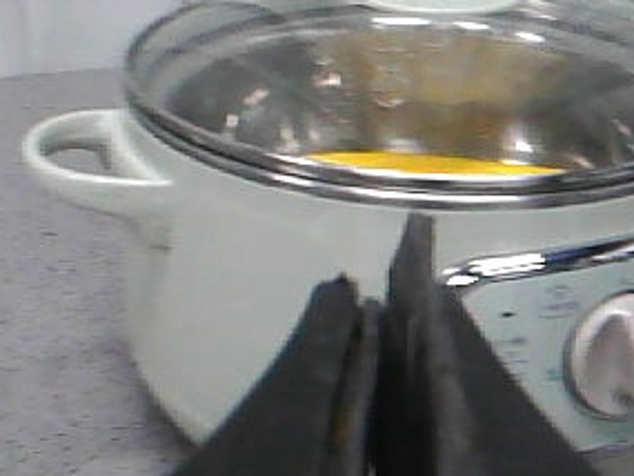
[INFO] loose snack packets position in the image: Can't see any loose snack packets.
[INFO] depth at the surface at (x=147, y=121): 0.370 m.
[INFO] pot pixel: (x=252, y=272)
